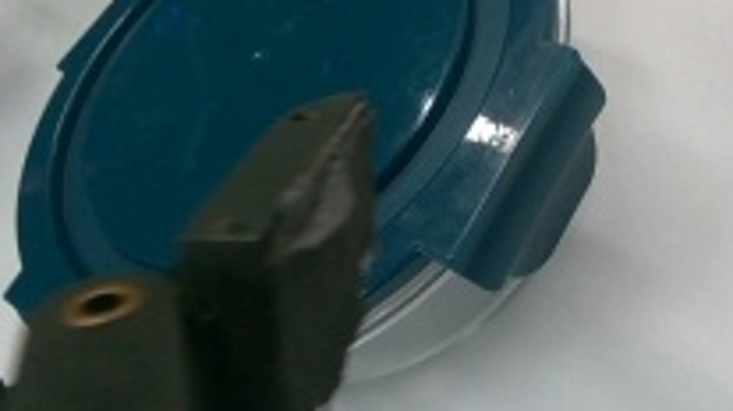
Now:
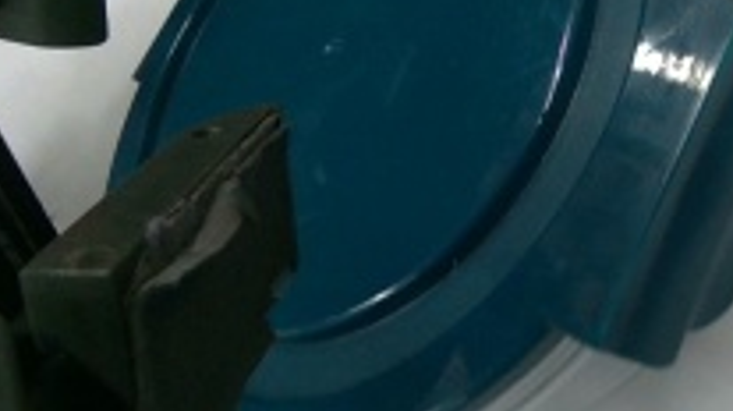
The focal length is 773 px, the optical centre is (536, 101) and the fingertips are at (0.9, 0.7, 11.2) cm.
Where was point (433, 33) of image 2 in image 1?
[343, 50]
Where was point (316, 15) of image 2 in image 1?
[248, 30]
